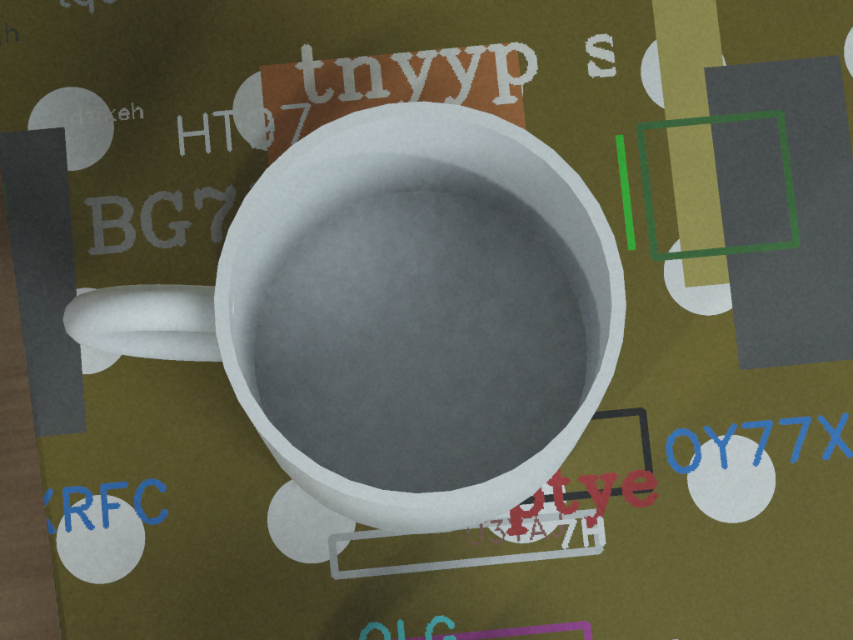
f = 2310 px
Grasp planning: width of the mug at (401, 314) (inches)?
3.4
